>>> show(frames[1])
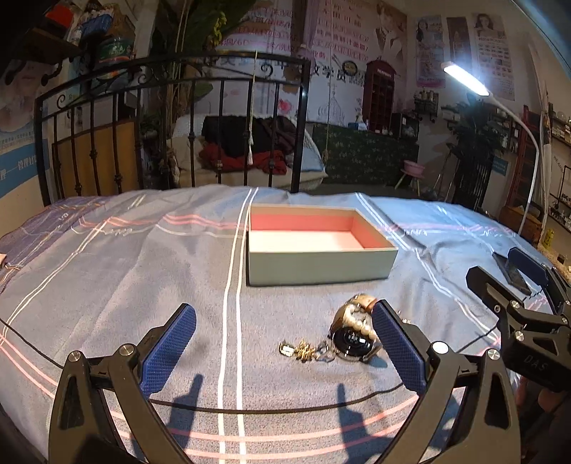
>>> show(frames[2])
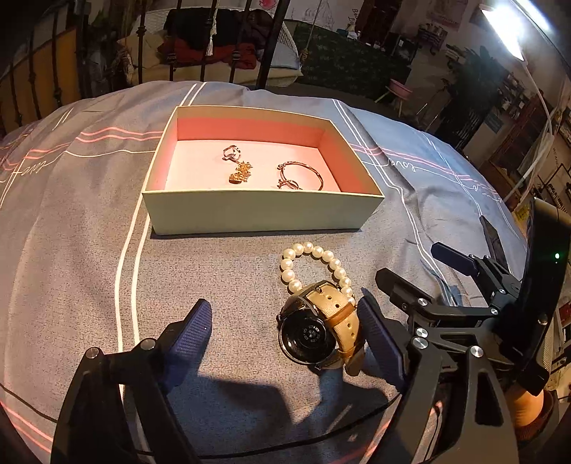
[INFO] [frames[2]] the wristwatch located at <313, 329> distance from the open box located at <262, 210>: 0.3 ft
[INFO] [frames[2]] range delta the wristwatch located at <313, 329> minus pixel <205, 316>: 0.1 ft
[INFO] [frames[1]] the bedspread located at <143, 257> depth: 0.9 ft
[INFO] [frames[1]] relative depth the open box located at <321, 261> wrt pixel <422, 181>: -8.2 ft
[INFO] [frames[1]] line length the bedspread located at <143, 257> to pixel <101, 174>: 2.4 ft
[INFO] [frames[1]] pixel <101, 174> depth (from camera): 2.1 ft
